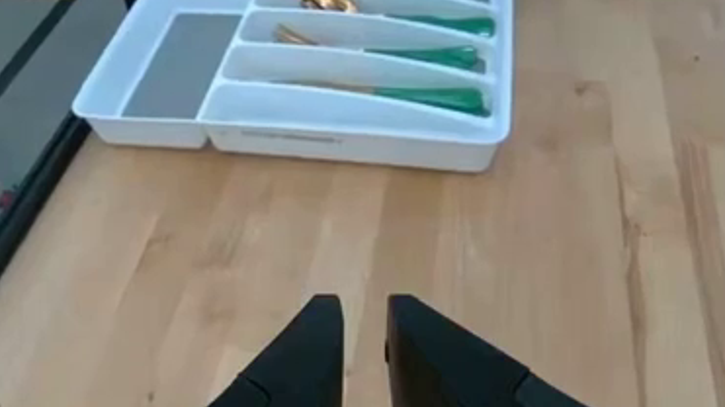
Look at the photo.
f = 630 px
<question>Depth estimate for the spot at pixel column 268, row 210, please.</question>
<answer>I'd say 53 centimeters.</answer>
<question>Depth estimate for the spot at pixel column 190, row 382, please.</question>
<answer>I'd say 43 centimeters.</answer>
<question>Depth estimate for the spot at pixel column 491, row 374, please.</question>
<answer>I'd say 8 centimeters.</answer>
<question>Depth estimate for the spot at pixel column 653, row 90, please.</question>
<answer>I'd say 61 centimeters.</answer>
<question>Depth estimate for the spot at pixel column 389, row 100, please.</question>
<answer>I'd say 57 centimeters.</answer>
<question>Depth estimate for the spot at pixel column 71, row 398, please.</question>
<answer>I'd say 43 centimeters.</answer>
